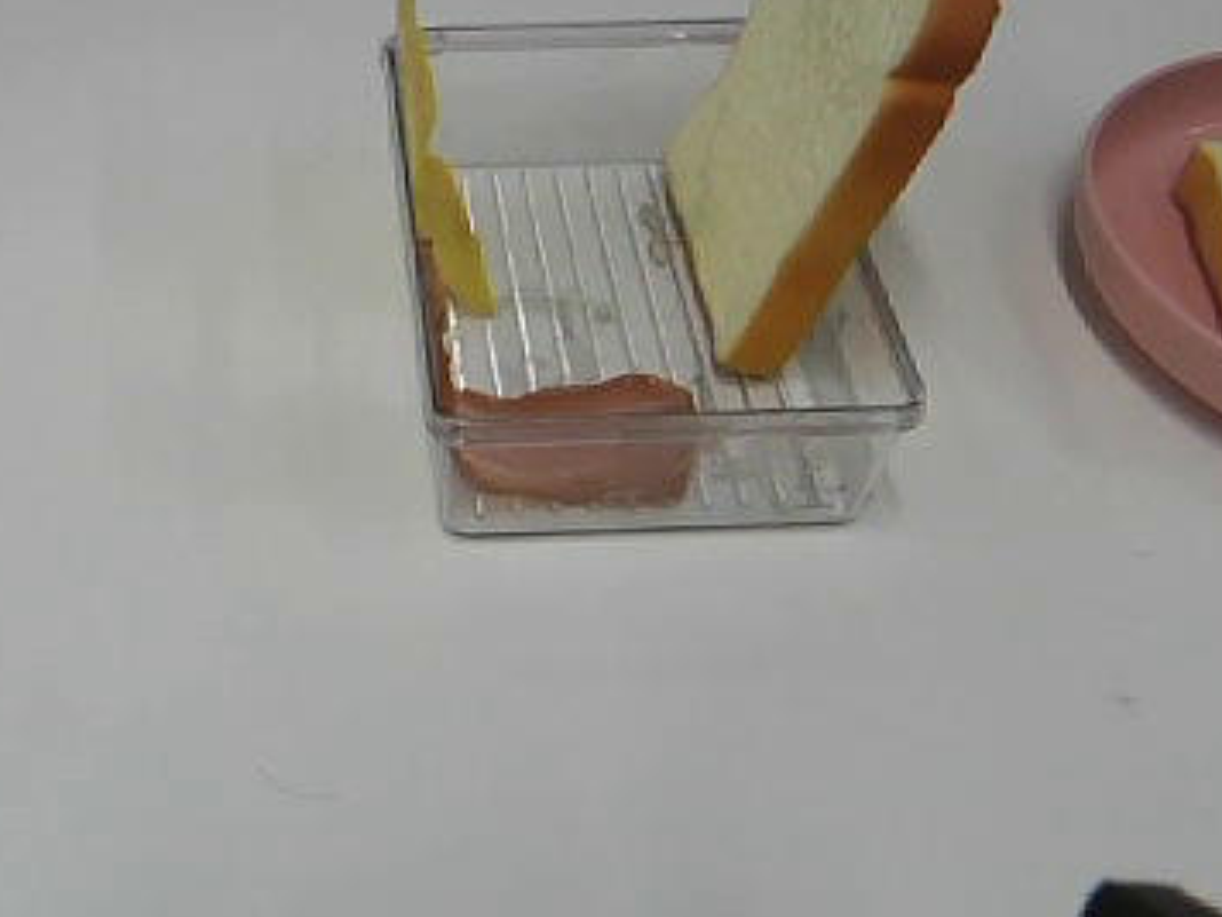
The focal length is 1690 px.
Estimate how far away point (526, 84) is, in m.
0.574
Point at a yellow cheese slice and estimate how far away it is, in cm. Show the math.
Location: (437, 197)
Endpoints: (398, 35), (468, 312)
Apparent size = √((468 − 398)² + (312 − 35)²) = 286 px
Physical size ≈ 8.7 cm
Distance = focal length × physical size ÷ apparent size = 1690 × 8.7 ÷ 286 = 51.4 cm
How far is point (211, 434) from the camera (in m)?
0.502
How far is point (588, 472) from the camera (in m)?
0.470
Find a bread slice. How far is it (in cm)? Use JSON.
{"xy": [794, 152], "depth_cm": 49.2}
